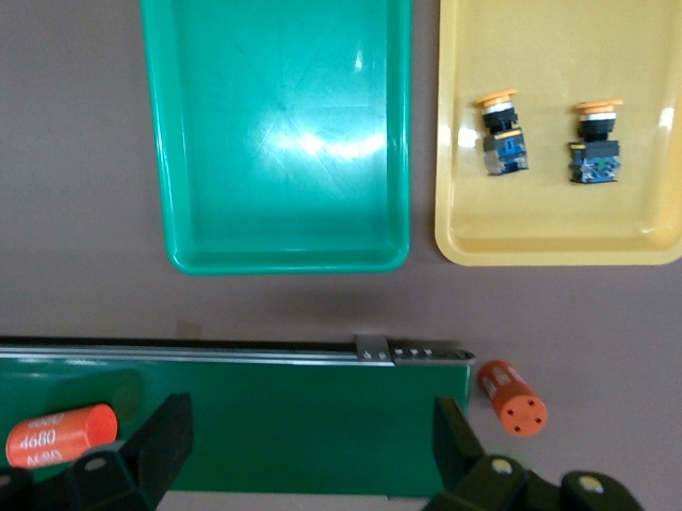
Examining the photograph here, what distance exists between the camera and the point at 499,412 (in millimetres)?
406

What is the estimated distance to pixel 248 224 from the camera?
442mm

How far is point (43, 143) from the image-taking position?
1.406 ft

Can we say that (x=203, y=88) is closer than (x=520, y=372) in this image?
Yes

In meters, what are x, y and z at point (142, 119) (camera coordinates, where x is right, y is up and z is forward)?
(-0.208, 0.142, 0.422)

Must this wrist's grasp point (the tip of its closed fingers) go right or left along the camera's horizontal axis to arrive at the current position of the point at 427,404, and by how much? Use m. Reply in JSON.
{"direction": "right", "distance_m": 0.094}

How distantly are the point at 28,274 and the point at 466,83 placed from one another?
0.516 metres

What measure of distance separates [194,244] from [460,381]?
312mm

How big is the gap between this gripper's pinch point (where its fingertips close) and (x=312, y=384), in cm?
25.0

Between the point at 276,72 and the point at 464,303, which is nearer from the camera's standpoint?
the point at 276,72

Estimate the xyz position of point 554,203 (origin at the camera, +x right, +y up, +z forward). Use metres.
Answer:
(0.222, 0.056, 0.433)

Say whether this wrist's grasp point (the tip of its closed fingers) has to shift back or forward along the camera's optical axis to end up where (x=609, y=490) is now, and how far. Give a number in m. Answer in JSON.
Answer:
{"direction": "back", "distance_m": 0.071}

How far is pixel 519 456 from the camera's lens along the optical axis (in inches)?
19.38

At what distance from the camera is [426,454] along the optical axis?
1.378 feet

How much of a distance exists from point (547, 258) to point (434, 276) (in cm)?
11.6

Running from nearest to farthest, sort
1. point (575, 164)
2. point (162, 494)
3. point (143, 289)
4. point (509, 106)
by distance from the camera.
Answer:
point (162, 494)
point (509, 106)
point (575, 164)
point (143, 289)

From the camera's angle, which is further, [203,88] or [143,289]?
[143,289]

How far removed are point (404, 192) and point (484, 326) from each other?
0.179 metres

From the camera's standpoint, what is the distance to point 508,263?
1.385ft

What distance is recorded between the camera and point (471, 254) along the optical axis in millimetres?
420

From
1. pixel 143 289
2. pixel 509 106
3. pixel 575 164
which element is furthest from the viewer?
pixel 143 289

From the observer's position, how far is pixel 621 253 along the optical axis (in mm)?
420

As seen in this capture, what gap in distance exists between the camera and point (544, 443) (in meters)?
0.488

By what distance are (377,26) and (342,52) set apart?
42mm

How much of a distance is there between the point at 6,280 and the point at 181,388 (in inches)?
9.77

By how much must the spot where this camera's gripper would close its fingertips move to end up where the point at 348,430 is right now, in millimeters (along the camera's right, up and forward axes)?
(16, -115, 250)

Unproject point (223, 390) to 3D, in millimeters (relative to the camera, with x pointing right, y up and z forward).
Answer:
(-119, -132, 407)
